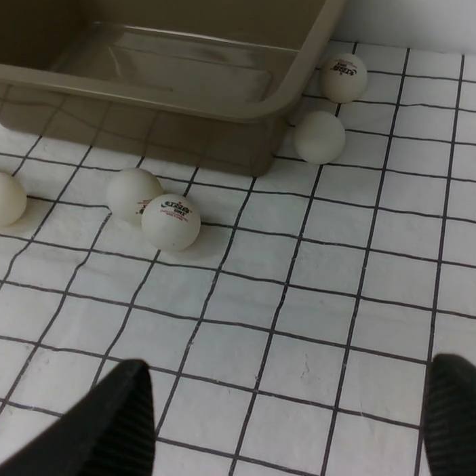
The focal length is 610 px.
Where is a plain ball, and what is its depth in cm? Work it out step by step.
Pixel: (319, 132)
Edges: (300, 157), (338, 119)
Span in pixels = √((338 − 300)² + (157 − 119)²) = 54 px
Actual span ≈ 3.9 cm
Distance = focal length × actual span ÷ span in pixels = 610 × 3.9 ÷ 54 = 44.1 cm
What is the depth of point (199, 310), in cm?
40.2
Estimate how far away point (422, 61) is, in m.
0.551
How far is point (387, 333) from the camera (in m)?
0.382
